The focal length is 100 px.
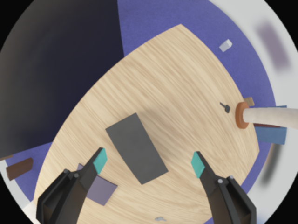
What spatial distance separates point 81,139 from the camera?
172 millimetres

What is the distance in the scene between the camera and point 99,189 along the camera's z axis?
0.546 feet

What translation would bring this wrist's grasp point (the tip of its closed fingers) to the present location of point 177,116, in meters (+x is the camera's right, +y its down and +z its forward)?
(0.058, -0.047, 0.090)

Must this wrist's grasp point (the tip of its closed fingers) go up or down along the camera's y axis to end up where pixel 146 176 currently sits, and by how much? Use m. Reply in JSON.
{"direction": "down", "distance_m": 0.056}

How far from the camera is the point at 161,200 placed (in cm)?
18.9

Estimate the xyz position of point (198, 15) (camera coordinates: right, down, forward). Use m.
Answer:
(1.014, -1.958, 1.172)

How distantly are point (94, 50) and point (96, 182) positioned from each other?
646 millimetres

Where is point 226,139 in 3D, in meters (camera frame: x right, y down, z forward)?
(0.228, 0.081, 0.221)

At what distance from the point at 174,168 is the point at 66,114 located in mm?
945

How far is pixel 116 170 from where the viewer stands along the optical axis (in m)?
0.179

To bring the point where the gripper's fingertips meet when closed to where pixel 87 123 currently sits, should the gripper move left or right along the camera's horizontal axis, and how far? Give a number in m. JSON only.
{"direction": "left", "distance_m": 0.125}

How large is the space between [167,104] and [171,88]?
38 millimetres

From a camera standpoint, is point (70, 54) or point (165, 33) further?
point (70, 54)

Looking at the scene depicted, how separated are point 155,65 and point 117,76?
0.273ft

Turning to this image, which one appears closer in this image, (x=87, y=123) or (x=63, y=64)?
(x=87, y=123)

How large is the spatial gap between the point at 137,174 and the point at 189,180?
0.152 meters

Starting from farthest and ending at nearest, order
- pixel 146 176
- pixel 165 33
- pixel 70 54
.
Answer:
pixel 70 54 → pixel 165 33 → pixel 146 176

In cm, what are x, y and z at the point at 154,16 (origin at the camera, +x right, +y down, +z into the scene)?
(8.9, -144.5, 102.8)

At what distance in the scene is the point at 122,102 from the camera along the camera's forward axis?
187mm

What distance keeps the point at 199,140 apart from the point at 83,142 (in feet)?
0.860

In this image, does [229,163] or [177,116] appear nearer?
[177,116]

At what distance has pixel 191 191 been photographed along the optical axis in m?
0.201

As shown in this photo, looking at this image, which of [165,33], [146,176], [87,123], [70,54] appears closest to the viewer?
[146,176]

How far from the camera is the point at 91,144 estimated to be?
175mm

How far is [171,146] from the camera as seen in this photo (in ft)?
0.646

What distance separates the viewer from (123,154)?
0.146m

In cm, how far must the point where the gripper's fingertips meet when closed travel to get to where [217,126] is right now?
20.9
